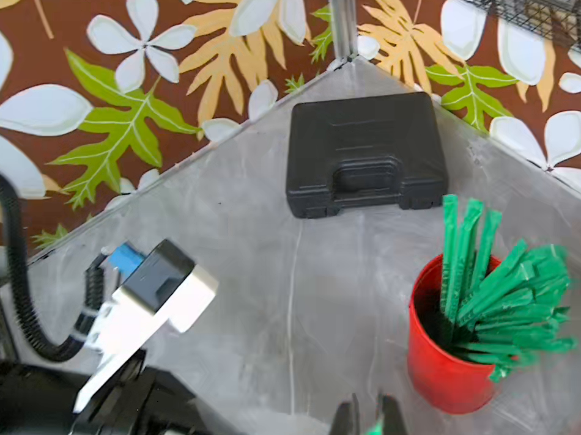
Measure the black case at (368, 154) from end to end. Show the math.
True size ≈ 22.6 cm
Edge pixels: (287, 161), (442, 148)
Apparent size = sqrt((442 - 287)^2 + (161 - 148)^2) = 156 px
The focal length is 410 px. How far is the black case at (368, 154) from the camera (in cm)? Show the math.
Distance = focal length * true size / apparent size = 410 * 22.6 / 156 = 59.4 cm
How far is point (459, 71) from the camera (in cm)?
69.6
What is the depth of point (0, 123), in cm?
54.0
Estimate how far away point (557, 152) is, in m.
0.632
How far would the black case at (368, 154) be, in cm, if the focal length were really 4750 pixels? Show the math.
Distance = focal length * true size / apparent size = 4750 * 22.6 / 156 = 688.1 cm
